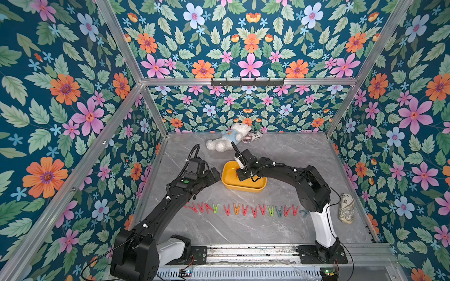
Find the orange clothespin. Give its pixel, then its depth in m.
(236, 209), 0.874 m
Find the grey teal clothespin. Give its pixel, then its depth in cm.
(279, 212), 86.1 cm
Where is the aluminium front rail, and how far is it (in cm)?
(372, 255), 76.3 cm
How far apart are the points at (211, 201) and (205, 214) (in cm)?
7.0
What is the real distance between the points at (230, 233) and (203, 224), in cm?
14.3
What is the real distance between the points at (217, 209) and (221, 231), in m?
0.101
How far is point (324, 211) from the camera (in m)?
0.574
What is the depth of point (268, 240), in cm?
79.7
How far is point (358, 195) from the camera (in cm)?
97.7
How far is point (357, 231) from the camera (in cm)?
82.2
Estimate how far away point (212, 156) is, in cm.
110.0
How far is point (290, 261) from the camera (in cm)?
73.8
